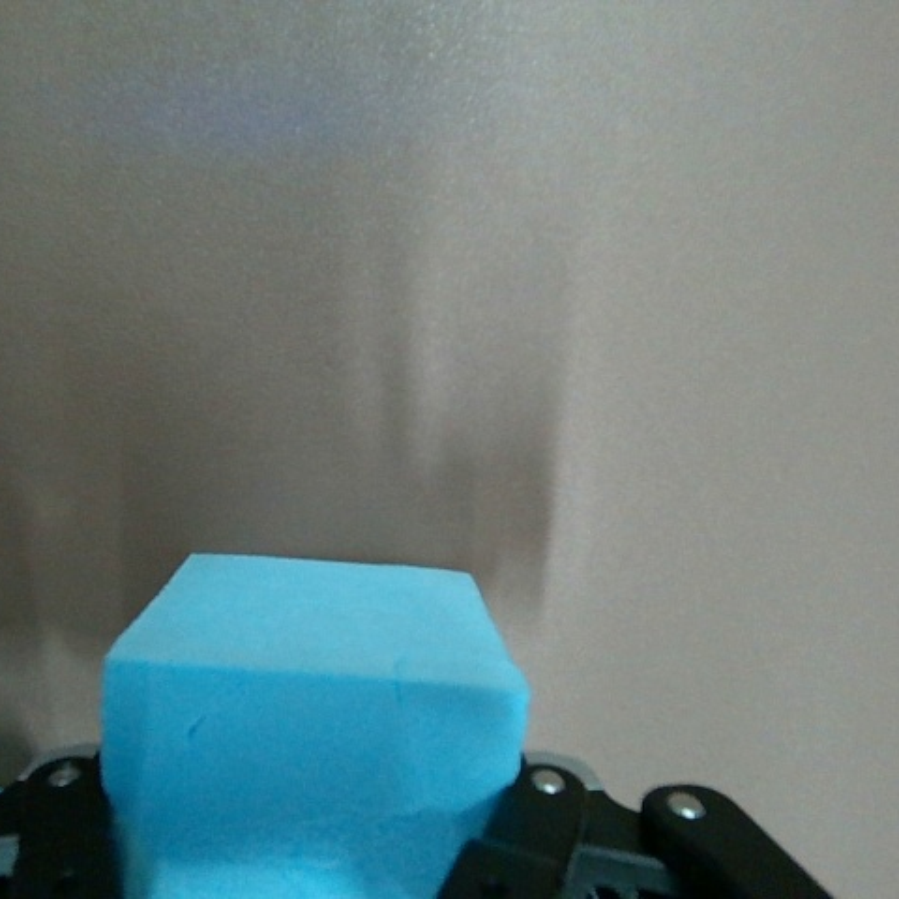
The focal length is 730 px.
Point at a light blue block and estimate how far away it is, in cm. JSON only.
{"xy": [315, 720], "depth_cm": 10.4}
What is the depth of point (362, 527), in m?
0.159
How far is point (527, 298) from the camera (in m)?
0.151
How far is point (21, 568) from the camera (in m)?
0.156
